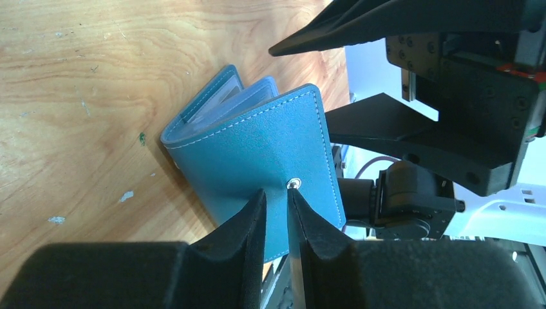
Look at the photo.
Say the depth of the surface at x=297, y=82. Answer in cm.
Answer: 29.2 cm or so.
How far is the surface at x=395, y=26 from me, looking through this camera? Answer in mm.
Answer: It's 125 mm away.
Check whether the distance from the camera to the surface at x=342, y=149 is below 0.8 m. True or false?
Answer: True.
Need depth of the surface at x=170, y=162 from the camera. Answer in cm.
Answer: About 13.7 cm.
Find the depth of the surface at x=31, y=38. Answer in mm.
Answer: Close to 86 mm.
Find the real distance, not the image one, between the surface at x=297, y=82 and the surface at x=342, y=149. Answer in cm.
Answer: Somewhere around 22.4 cm.
